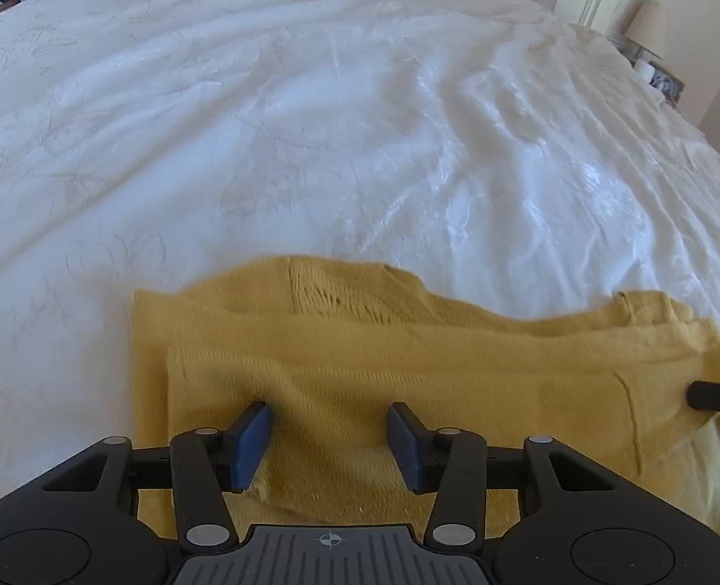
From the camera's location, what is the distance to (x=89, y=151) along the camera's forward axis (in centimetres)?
22.6

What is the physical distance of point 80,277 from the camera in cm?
17.0

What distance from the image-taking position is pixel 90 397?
5.48 inches

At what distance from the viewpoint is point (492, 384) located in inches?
6.72

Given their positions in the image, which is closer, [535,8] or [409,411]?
[409,411]

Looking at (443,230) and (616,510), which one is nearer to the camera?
(616,510)

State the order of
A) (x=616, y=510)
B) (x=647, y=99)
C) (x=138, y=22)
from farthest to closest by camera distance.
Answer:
(x=647, y=99)
(x=138, y=22)
(x=616, y=510)

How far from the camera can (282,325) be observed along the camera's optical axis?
0.567 feet

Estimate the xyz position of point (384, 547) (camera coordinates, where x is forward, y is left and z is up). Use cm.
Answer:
(5.8, -0.5, -4.1)

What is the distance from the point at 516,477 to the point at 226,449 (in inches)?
2.84

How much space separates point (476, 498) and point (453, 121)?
13.95 inches

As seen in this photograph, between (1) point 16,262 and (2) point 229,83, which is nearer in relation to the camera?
(1) point 16,262

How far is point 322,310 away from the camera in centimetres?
18.3

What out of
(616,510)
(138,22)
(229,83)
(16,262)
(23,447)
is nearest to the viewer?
(616,510)

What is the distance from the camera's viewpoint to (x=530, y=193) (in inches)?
11.80

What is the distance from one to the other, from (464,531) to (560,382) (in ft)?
0.462

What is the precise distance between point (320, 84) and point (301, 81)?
0.058ft

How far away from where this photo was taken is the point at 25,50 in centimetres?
31.2

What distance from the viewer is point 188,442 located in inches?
3.46

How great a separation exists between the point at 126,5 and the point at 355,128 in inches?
18.24

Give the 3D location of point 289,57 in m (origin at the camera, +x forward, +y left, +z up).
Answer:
(0.376, 0.068, 0.242)

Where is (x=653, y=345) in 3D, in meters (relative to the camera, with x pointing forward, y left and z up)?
(0.229, -0.199, -0.032)

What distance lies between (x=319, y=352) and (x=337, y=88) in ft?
0.904
